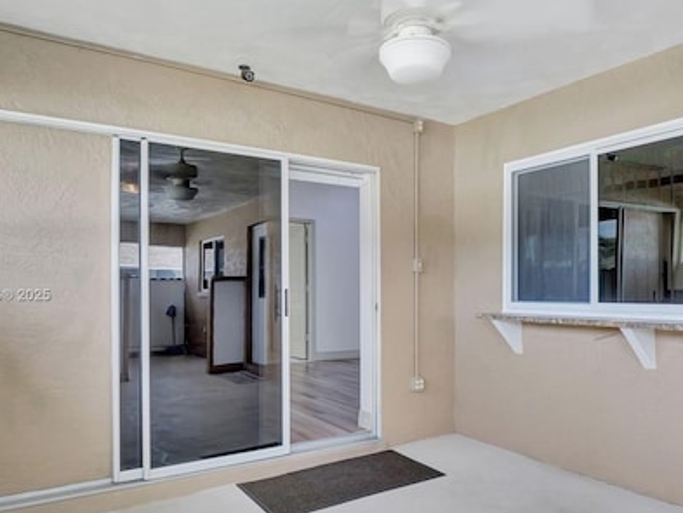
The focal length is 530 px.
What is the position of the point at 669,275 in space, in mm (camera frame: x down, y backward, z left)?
(107, -2794, -1839)

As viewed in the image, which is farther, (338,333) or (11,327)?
(338,333)

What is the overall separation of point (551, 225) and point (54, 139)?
3.02 metres

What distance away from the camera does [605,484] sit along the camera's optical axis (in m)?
2.97

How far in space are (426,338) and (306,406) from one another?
4.97 ft

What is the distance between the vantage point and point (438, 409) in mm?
4084

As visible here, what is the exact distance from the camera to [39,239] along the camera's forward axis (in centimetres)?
285

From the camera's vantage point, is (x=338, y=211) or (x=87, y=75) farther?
(x=338, y=211)

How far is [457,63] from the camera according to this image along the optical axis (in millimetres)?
3092

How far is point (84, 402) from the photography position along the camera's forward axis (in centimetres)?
288

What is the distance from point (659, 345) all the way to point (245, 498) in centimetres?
249

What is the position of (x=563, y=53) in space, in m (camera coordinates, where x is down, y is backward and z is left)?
(-1.12, -2.92, -1.24)

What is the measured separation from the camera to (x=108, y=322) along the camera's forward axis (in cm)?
297

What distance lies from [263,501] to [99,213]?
1820 millimetres

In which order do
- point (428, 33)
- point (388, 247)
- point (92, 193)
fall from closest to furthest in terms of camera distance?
point (428, 33), point (92, 193), point (388, 247)

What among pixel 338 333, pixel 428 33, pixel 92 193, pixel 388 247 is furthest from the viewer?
pixel 338 333

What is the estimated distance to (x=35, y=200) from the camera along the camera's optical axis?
2.86 metres

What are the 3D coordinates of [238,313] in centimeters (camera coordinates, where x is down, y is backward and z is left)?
(39, -358, 68)

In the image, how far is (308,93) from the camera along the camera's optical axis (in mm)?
3625

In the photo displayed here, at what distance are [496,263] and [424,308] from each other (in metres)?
0.65

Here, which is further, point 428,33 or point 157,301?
point 157,301

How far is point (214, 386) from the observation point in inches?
132

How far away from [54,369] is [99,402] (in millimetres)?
286
